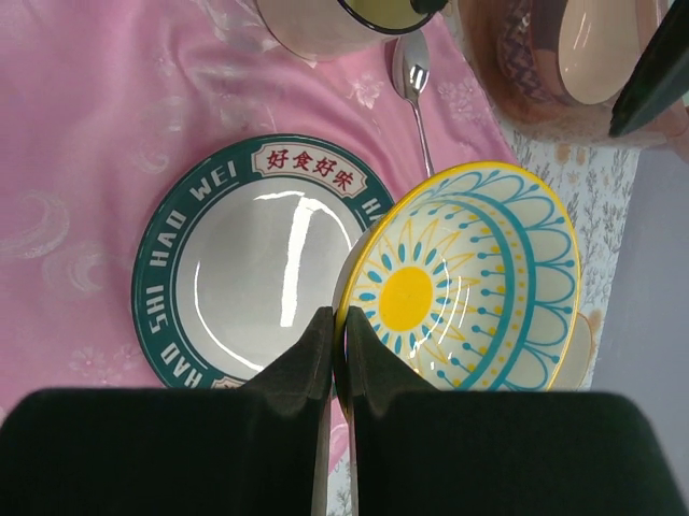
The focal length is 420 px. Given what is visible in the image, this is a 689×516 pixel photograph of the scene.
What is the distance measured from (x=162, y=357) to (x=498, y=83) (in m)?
0.346

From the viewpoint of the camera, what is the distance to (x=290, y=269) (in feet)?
0.994

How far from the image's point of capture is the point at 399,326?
0.201 metres

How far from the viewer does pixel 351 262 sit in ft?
0.453

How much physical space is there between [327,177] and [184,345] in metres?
0.147

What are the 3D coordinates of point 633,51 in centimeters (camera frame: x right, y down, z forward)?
(23.8, -17.5, 34.5)

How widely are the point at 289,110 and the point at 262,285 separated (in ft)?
0.391

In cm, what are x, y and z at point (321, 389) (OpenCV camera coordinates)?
(-0.4, 2.4, 7.8)

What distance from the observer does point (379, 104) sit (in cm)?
32.1

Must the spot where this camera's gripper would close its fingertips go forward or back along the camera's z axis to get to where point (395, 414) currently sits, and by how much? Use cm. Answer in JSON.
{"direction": "back", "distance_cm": 11.3}

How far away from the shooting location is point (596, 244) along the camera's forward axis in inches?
21.33

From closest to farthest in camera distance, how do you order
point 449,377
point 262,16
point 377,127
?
point 449,377 < point 262,16 < point 377,127

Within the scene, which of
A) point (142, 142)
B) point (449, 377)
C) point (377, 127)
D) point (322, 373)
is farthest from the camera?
point (377, 127)

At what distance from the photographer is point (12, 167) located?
20.5cm

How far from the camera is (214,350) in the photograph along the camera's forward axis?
282 mm

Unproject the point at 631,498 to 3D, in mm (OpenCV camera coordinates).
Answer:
(20, 16, 29)

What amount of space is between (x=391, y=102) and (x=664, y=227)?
0.446 meters

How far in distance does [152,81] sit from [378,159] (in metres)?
0.162

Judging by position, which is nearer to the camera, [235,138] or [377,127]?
[235,138]

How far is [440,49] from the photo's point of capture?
1.063 feet

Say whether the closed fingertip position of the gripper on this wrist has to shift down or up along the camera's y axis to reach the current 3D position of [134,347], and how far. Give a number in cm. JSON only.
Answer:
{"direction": "down", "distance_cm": 3.3}

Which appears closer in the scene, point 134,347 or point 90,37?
point 90,37

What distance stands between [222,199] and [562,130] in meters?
0.317

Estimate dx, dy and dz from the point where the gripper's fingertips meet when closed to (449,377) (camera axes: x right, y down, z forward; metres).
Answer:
(0.051, 0.036, 0.052)

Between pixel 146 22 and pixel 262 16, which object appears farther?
pixel 262 16

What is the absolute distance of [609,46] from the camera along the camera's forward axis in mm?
354

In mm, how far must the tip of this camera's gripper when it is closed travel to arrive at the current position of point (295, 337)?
172
